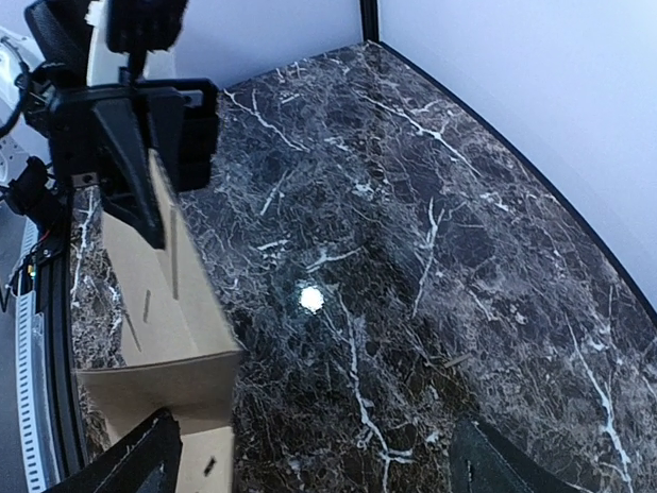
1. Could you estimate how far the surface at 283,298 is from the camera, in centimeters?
41.7 cm
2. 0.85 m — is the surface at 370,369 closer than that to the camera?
Yes
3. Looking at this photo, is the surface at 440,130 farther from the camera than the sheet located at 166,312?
Yes
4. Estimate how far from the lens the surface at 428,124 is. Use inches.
21.8 in
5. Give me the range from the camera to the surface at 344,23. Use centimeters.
73.2 cm
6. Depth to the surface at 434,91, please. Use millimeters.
603 mm
